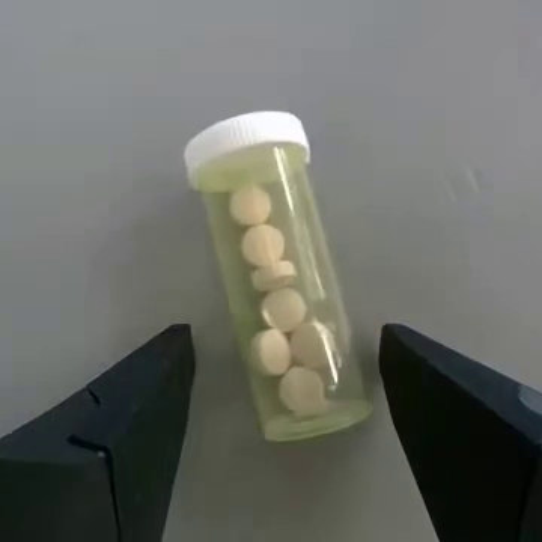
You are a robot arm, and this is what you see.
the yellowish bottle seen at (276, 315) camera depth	0.10 m.
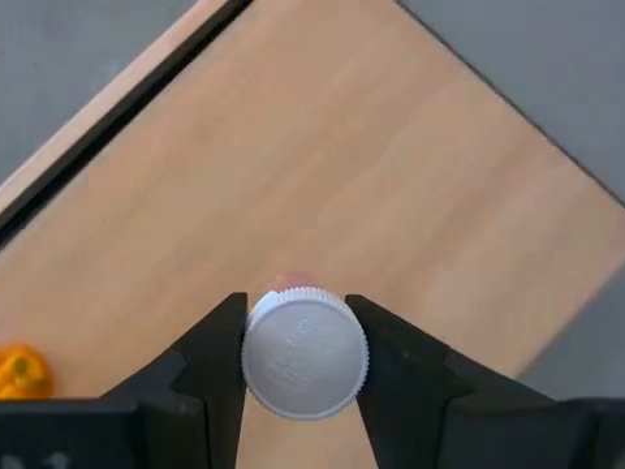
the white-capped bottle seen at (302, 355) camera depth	0.09 m.
